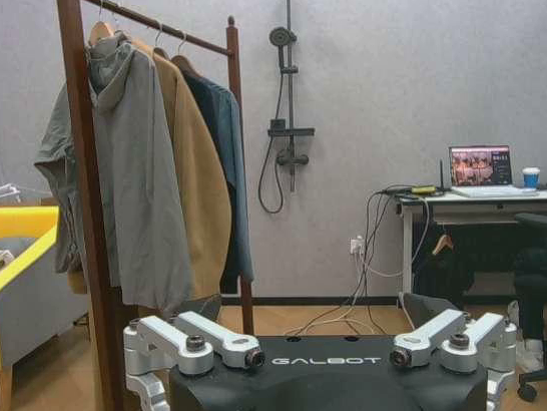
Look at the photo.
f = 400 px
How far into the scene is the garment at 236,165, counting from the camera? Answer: about 4.0 feet
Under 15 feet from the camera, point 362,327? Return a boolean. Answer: true
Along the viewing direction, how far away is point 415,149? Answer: about 7.6 feet
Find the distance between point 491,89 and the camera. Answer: about 7.3 feet
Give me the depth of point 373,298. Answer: about 8.1 feet
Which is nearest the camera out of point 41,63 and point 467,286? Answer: point 467,286
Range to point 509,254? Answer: about 6.9 feet
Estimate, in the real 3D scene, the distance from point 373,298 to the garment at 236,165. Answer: about 5.4 feet
